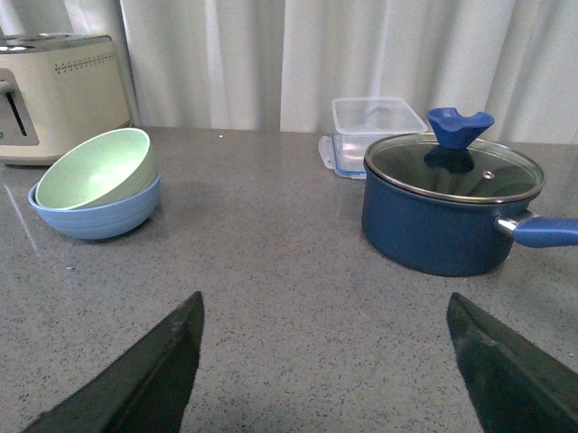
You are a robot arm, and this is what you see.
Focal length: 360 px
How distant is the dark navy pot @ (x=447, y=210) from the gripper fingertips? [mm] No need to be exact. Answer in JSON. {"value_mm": 240}
